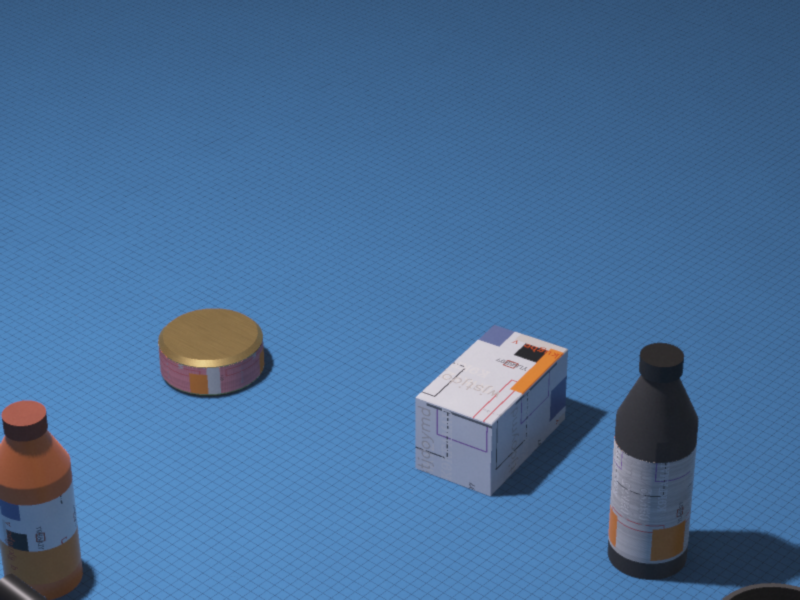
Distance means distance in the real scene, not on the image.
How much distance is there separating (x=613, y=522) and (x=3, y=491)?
0.427 metres

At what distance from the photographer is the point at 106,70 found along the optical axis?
219.0 centimetres

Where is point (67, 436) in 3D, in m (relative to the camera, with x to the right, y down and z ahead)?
(-0.260, 0.107, 1.641)

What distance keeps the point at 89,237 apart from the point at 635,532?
656mm

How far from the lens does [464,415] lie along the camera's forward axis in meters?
1.548

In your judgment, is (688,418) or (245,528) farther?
(245,528)

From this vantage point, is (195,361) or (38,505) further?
(195,361)

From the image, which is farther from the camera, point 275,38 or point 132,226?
point 275,38

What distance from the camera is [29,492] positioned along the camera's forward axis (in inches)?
56.04

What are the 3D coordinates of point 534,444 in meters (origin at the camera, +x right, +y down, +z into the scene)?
(0.104, 0.111, 1.618)

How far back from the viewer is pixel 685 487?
1.457m

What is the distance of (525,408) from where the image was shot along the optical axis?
1582mm

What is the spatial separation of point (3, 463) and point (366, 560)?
0.889 feet

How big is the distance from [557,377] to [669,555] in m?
0.195

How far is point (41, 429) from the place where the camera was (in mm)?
1419

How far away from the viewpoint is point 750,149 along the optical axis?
2036 mm

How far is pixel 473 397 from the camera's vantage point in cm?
156.6
